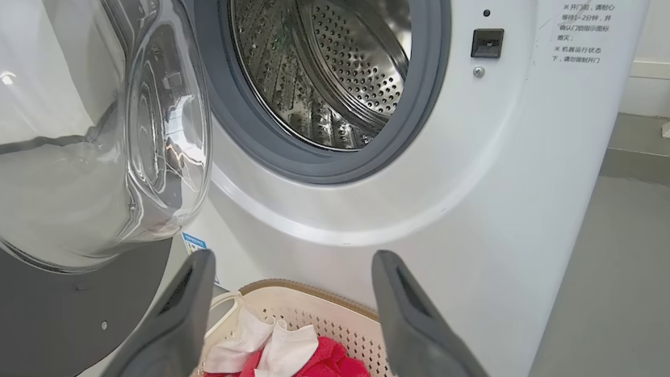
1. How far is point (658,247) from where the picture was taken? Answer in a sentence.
It's roughly 94.1 centimeters from the lens.
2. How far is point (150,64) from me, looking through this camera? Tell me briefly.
Approximately 37.7 centimeters.
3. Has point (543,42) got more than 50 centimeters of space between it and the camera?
Nope
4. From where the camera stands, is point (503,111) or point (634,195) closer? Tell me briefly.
Closer: point (503,111)
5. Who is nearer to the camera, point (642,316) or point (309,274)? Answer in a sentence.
The closer one is point (309,274).
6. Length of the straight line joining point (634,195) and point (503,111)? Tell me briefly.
About 96.0 centimeters.
